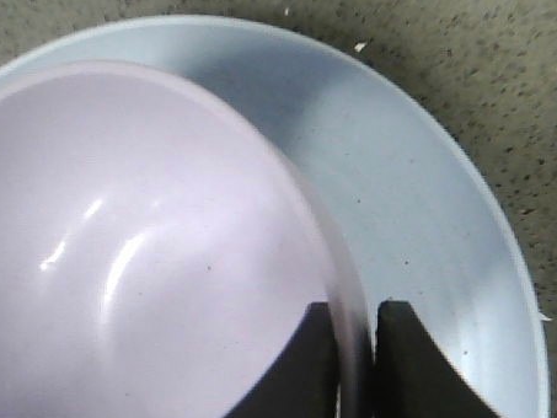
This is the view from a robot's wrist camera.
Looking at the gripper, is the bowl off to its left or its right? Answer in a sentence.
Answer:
Measured against the claw, the bowl lies left.
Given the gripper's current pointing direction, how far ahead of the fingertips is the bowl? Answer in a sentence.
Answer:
The gripper's remaining advance to be level with the bowl is 5.6 centimetres.
